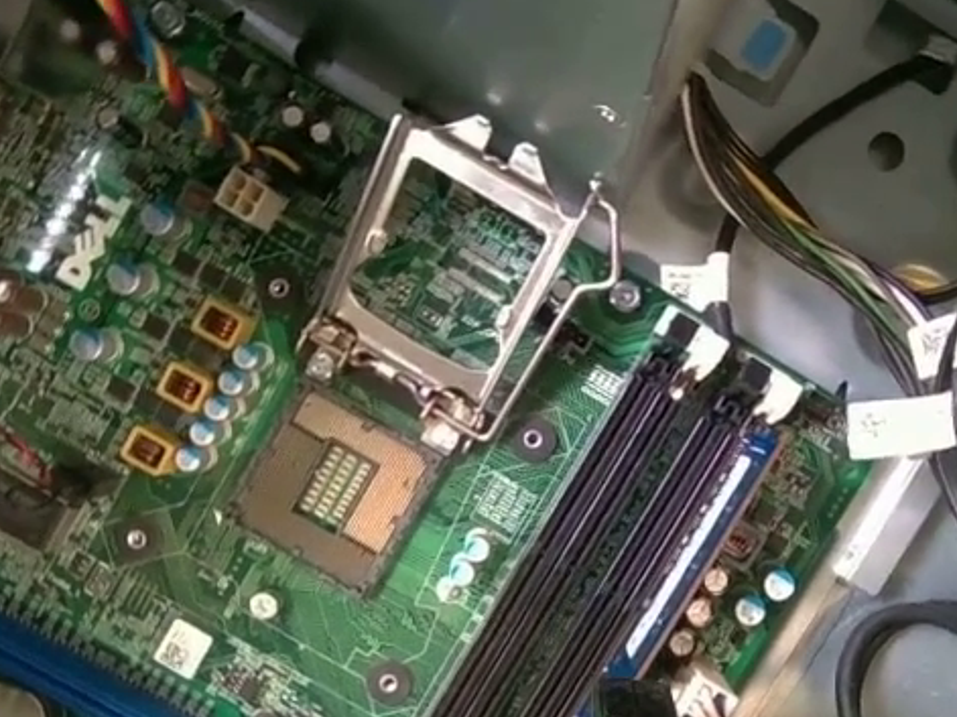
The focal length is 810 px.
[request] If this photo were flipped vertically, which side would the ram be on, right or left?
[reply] Right
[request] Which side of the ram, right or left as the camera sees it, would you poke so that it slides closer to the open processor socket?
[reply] Right
